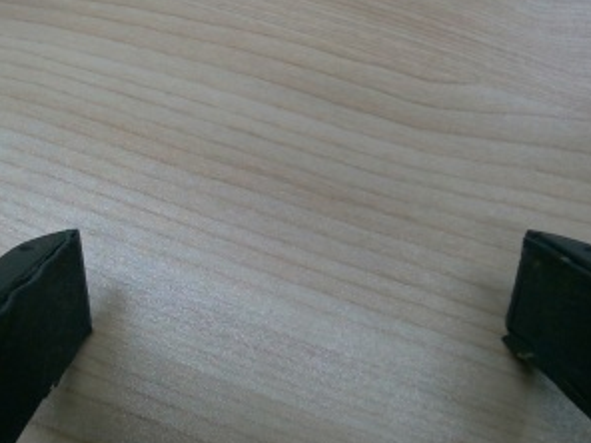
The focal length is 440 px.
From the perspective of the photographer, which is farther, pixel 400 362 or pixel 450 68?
pixel 450 68

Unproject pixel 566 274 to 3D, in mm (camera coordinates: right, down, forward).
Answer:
(44, 9, 74)

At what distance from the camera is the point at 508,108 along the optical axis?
0.416 feet

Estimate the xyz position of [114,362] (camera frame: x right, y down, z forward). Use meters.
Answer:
(-0.038, 0.030, 0.089)

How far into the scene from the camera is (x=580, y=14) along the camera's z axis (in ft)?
0.483

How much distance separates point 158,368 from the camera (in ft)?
0.291

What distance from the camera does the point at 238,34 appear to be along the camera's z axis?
134 millimetres

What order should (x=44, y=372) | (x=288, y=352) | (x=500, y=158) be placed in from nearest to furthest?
(x=44, y=372) < (x=288, y=352) < (x=500, y=158)

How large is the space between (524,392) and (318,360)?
4.2cm

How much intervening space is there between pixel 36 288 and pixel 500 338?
0.091 metres

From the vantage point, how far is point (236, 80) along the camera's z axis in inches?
4.94

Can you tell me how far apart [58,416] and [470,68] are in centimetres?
14.0

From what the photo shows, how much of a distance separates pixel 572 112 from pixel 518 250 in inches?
1.95

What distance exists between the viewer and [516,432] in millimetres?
89

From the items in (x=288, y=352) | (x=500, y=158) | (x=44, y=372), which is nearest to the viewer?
(x=44, y=372)

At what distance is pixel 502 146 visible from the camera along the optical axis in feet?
0.396

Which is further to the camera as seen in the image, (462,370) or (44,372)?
(462,370)

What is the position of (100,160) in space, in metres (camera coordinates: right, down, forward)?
(-0.051, -0.016, 0.110)

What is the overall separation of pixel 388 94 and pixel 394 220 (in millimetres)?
41

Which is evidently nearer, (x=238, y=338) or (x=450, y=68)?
(x=238, y=338)

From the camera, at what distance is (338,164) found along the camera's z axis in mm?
115

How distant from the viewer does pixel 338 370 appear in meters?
0.092

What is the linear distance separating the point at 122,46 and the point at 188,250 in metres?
0.073
